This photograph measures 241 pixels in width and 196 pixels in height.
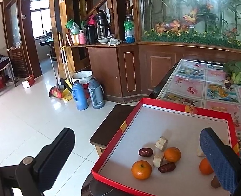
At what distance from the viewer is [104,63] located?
162.6 cm

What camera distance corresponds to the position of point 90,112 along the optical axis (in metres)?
1.727

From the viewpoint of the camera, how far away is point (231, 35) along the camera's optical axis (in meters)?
1.031

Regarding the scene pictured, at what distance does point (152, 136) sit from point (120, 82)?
136.2 cm

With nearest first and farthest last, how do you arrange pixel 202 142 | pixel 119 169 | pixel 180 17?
pixel 202 142 < pixel 119 169 < pixel 180 17

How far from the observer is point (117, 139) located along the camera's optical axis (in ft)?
0.980

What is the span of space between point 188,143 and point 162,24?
1.351 meters

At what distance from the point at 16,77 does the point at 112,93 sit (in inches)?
115.79

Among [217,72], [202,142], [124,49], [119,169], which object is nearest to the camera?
[202,142]

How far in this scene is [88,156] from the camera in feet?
3.818

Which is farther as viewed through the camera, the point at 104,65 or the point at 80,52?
the point at 80,52

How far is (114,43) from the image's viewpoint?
144.3 cm

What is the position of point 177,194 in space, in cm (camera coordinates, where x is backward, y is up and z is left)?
(-19.3, -16.0, -8.6)

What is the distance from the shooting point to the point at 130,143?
0.992 feet

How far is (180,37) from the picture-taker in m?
1.279

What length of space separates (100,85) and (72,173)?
1.017 metres

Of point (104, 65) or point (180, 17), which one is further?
point (104, 65)

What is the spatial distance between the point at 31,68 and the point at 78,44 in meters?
1.939

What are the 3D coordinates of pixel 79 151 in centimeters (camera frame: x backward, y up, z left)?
(-121.2, -47.1, 36.4)

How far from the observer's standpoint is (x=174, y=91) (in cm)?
48.1

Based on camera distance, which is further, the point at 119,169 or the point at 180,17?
the point at 180,17

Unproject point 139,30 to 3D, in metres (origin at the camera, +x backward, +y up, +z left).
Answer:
(-1.429, 0.702, -0.190)

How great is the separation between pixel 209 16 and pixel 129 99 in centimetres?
129.0
